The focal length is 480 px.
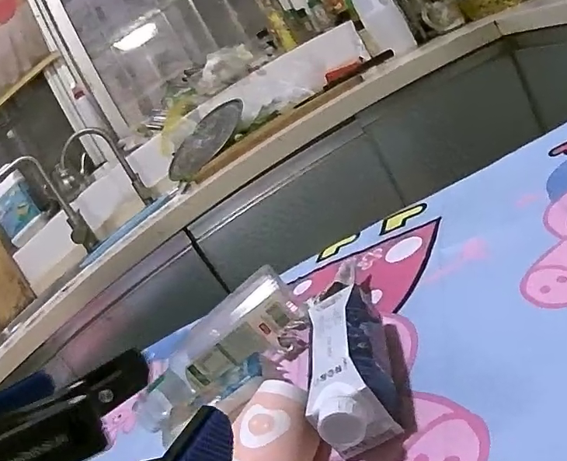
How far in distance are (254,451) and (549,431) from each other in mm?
176

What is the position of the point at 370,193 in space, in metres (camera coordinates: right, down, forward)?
(0.167, -0.072, 0.922)

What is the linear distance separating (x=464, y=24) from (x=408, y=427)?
1122mm

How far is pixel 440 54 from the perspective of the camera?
0.880 m

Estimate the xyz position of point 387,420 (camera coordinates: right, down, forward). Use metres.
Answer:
(0.058, 0.112, 0.263)

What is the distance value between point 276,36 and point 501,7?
66.8 centimetres

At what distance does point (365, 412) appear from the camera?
258 mm

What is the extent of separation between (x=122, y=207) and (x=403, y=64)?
892 mm

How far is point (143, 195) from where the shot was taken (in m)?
1.257

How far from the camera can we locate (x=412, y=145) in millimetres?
915

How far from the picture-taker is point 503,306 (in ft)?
0.999

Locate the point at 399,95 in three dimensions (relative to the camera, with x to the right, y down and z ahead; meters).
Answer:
(0.215, -0.267, 0.892)

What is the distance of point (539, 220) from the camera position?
36.1cm

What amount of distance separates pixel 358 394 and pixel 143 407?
0.266 m

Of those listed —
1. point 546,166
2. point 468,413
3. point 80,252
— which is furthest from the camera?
point 80,252

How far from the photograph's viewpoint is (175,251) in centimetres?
89.3

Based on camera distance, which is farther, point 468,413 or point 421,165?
point 421,165

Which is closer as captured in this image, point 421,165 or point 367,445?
point 367,445

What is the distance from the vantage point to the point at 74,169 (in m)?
1.382

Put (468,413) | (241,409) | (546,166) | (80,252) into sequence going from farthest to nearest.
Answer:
(80,252) > (546,166) > (241,409) > (468,413)

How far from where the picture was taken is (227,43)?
1508 mm

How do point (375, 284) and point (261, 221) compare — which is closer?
point (375, 284)

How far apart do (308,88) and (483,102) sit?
517 mm
